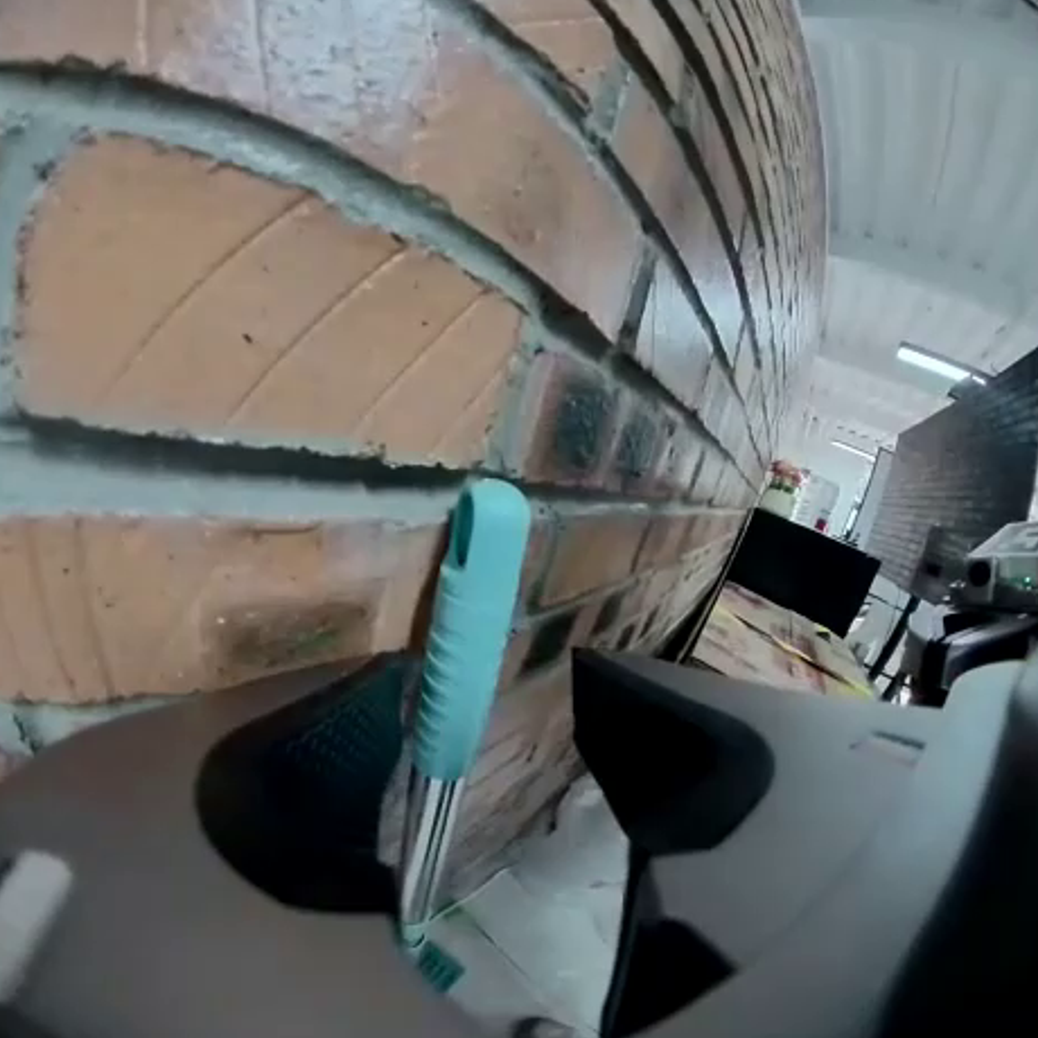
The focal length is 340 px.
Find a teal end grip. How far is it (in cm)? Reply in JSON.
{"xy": [481, 565], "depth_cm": 8.9}
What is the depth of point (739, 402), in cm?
31.4
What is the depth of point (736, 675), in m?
0.389
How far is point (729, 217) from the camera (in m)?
0.162
